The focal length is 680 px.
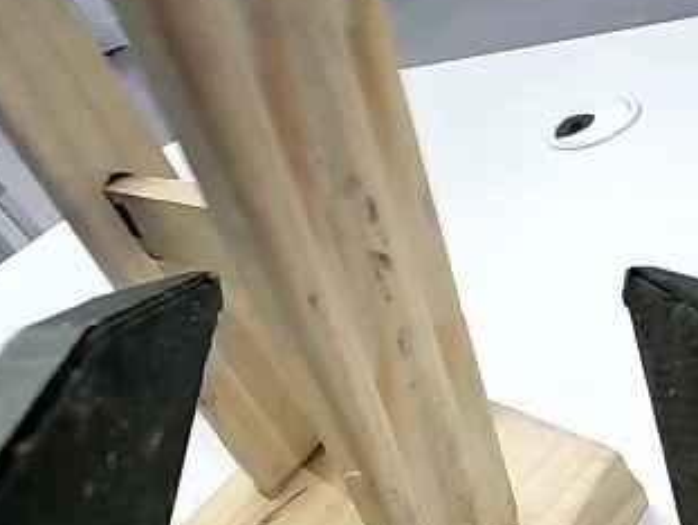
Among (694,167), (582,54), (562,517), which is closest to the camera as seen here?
(562,517)

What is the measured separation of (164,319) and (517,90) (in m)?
0.466

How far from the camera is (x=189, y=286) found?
99mm

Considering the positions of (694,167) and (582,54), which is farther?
(582,54)

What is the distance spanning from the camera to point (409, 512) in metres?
0.153

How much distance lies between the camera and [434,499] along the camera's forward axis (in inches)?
6.28

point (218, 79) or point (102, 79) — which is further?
point (102, 79)

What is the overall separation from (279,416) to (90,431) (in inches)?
7.33

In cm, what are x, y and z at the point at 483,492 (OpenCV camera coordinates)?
(3.4, 5.8, 17.1)

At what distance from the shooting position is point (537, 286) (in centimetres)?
31.5

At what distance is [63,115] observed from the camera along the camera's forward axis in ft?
0.701

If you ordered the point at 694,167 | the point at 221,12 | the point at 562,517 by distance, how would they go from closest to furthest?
the point at 221,12 < the point at 562,517 < the point at 694,167

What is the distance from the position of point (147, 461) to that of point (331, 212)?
50 mm

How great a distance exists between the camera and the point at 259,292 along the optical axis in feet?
0.384

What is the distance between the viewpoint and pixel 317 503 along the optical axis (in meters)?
0.245

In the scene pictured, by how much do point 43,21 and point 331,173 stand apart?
0.145 metres

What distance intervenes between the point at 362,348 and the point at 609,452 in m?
0.106

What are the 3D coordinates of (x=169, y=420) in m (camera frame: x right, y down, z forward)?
(-0.023, 0.020, 0.090)

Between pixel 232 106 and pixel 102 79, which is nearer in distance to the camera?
pixel 232 106

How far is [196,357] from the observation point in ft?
0.323

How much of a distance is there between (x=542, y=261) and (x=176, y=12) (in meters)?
0.267

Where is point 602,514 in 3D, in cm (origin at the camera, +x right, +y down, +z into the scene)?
(7.3, 7.2, 19.1)

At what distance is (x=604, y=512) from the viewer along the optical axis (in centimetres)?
19.2
